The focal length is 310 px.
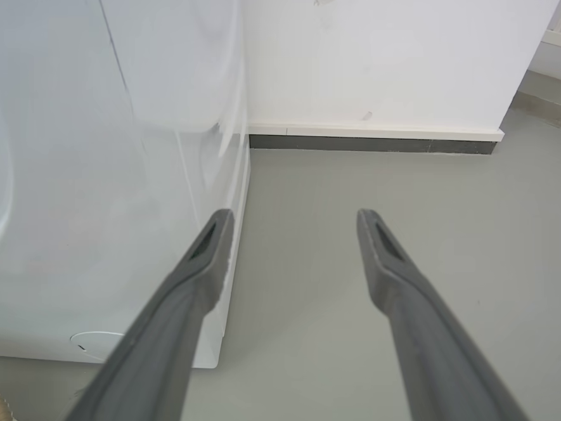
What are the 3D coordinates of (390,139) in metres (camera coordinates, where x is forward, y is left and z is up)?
(0.828, -0.298, 0.194)

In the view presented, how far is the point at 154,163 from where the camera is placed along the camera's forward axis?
20.0 centimetres

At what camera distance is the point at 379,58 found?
696mm

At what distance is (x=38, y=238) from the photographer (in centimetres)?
24.0

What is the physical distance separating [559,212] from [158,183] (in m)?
0.873

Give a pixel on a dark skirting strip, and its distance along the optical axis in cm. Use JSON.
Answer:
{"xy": [375, 144], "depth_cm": 84.2}

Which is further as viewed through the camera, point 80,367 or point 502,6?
point 502,6

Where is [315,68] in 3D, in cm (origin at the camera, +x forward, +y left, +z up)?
(72.4, -8.2, 33.8)

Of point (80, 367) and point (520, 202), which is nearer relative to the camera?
point (80, 367)

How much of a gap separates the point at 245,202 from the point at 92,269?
452 mm

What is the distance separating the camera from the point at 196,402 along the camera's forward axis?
425 millimetres

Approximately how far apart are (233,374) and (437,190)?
1.985 feet

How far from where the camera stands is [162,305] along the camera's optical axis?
0.242ft

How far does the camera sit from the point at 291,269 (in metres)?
0.586

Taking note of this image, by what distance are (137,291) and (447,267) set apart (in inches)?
21.04

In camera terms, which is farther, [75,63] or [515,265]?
[515,265]

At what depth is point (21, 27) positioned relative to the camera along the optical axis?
0.136m

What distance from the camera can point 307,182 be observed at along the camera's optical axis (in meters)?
0.767
